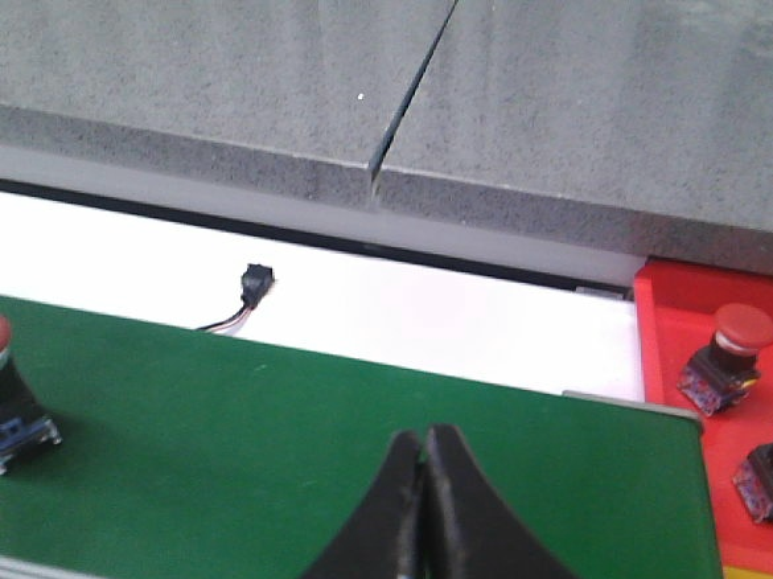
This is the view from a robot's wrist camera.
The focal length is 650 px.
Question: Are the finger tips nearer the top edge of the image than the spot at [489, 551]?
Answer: yes

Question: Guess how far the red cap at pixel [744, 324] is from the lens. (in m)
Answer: around 0.410 m

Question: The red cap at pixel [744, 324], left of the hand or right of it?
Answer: right

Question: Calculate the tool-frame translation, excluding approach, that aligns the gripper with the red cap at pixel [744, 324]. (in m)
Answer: right 0.199 m; down 0.086 m

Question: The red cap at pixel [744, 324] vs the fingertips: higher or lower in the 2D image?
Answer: higher

